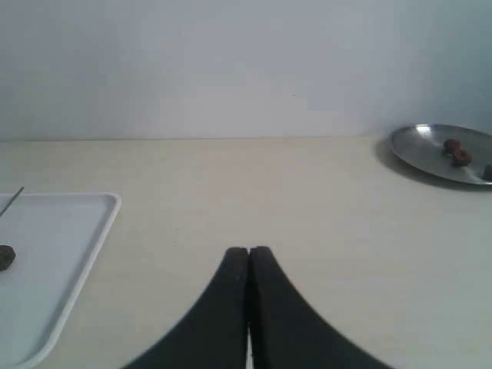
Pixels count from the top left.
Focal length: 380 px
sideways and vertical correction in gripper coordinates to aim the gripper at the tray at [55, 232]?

left 21.7 centimetres, then down 14.9 centimetres

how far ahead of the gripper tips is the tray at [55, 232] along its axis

29.0 centimetres

